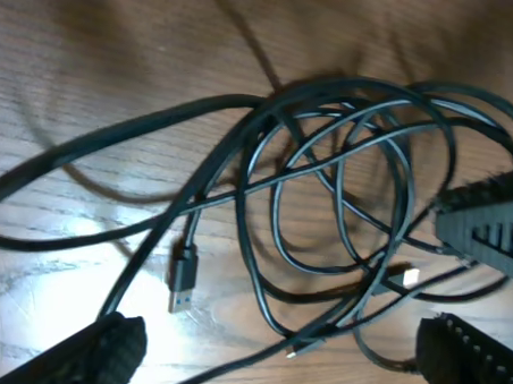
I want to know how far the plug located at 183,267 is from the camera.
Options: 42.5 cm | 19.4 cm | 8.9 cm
19.4 cm
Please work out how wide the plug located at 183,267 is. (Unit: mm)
15 mm
